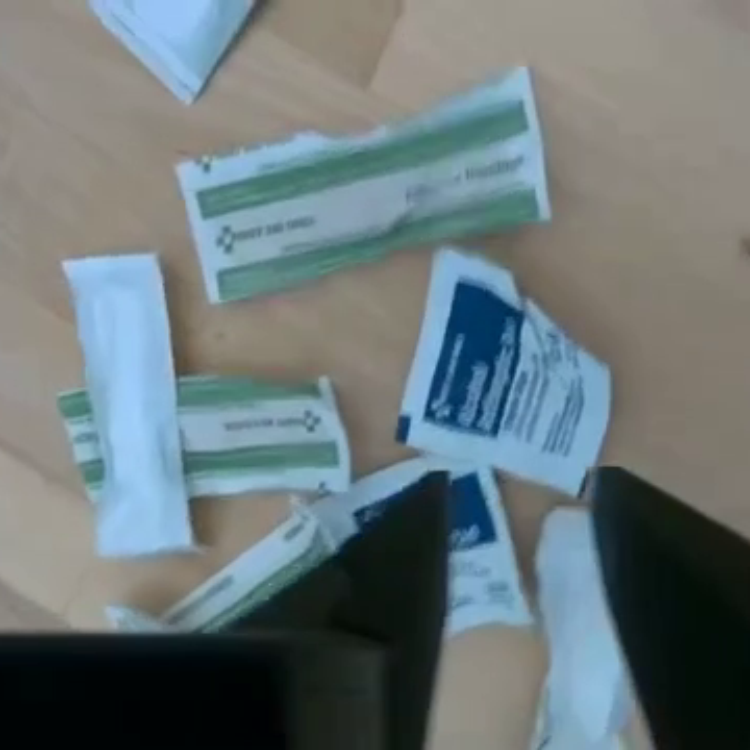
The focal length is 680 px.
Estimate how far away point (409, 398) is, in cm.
16.5
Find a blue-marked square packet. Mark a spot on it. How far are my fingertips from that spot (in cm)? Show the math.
Where the fingertips would meet: pixel (528, 495), depth ≈ 10.9 cm
Blue-marked square packet: pixel (505, 396), depth ≈ 15.8 cm
Ahead = object depth − fingertip depth = 15.8 − 10.9 = 4.9 cm
Right of the fingertips ≈ -0.1 cm
Down from the fingertips ≈ -1.5 cm
Straight-line distance = √(ahead² + right² + down²) = √(4.9² + (-0.1)² + (-1.5)²) = 5.1 cm
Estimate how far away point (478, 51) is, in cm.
14.3
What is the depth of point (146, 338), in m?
0.174
